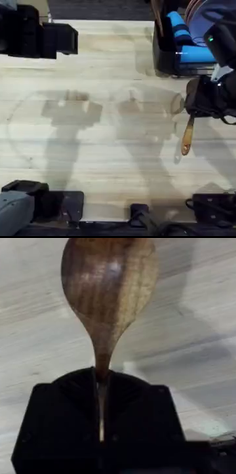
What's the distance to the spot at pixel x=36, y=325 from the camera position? The picture puts the spot at pixel x=36, y=325 at a depth of 29.4 cm.
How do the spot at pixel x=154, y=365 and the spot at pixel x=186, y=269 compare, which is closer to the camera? Looking at the spot at pixel x=154, y=365 and the spot at pixel x=186, y=269, what sits nearer the lens is the spot at pixel x=186, y=269.
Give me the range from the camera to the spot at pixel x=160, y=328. The z-distance from the camera to the spot at pixel x=160, y=328 is 29.3 cm.
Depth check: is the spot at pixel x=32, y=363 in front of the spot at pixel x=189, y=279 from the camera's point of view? no
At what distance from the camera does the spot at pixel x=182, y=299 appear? Measured from the camera, the spot at pixel x=182, y=299 is 27.8 cm away.
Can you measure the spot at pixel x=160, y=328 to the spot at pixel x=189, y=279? The distance separating the spot at pixel x=160, y=328 and the spot at pixel x=189, y=279 is roughly 6.3 cm.
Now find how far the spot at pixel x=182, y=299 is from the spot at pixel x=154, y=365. A string stretched from the spot at pixel x=154, y=365 to the spot at pixel x=182, y=299 would measure 8.8 cm.
